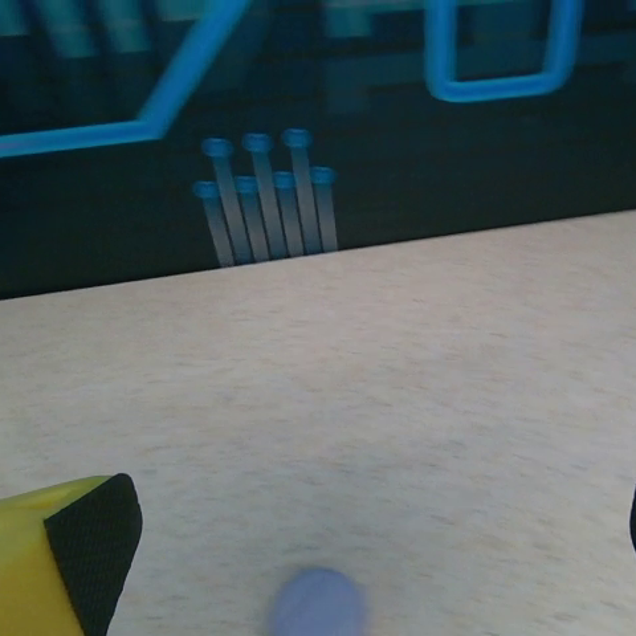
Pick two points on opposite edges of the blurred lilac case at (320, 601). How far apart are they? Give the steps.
Physical size ~ 4.7 cm
Endpoints: (273, 601), (365, 601)
Size in the image = 365 - 273 = 92 px
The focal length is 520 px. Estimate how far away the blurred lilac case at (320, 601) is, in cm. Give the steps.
Distance from the camera = focal length * physical size / size in the image = 520 * 4.7 / 92 = 26.6 cm
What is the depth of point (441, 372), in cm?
40.8
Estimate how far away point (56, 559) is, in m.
0.074
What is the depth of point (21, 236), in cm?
49.4
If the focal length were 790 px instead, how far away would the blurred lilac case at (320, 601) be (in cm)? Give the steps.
Distance from the camera = focal length * physical size / size in the image = 790 * 4.7 / 92 = 40.4 cm
